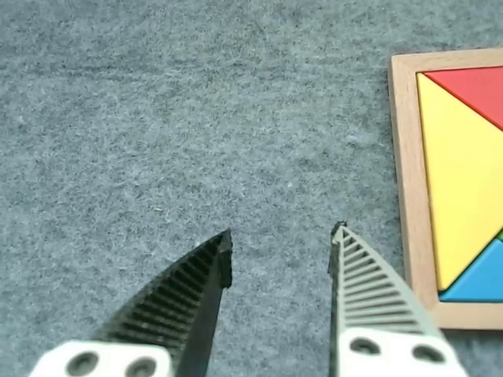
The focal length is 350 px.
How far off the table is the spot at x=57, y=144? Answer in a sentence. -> Its height is 0.0 centimeters.
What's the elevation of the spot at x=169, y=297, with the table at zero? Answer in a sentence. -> It's 7.5 centimeters up.
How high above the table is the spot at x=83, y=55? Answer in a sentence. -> Its height is 0.0 centimeters.
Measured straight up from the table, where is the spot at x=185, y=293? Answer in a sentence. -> Its height is 7.3 centimeters.
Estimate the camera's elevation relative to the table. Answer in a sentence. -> It's 17.0 centimeters up.
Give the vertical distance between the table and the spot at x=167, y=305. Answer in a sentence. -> Its height is 7.8 centimeters.
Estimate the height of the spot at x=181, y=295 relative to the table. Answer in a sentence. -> Its height is 7.4 centimeters.
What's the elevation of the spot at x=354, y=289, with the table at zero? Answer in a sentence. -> Its height is 7.5 centimeters.
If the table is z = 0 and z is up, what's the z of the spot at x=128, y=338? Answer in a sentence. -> Its height is 8.9 centimeters.
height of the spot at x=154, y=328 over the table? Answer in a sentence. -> Its height is 8.5 centimeters.
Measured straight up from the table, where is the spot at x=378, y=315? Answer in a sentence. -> It's 8.2 centimeters up.
